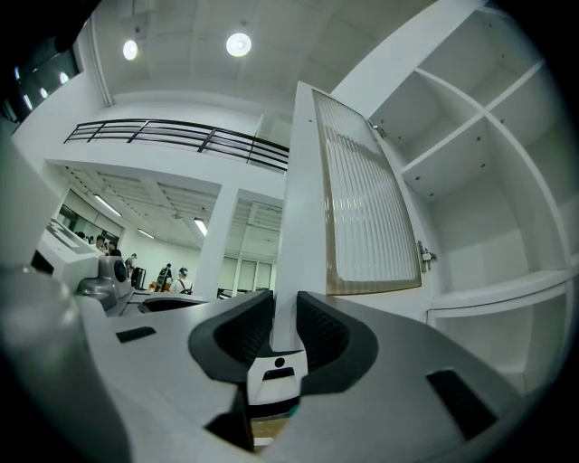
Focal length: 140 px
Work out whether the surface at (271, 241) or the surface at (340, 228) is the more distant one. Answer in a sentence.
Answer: That would be the surface at (271, 241).
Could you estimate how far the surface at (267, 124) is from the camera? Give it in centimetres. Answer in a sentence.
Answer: I'd estimate 284 cm.
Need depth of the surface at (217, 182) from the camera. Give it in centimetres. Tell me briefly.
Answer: 153 cm or so.
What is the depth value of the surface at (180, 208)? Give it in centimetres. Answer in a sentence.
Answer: The depth is 257 cm.
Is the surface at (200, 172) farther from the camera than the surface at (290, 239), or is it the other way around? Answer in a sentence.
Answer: The surface at (200, 172) is more distant.
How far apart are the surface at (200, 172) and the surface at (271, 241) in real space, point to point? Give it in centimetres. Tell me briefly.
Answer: Best guess: 249 cm.
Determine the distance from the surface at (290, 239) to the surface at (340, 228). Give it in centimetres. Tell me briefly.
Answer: Looks like 6 cm.
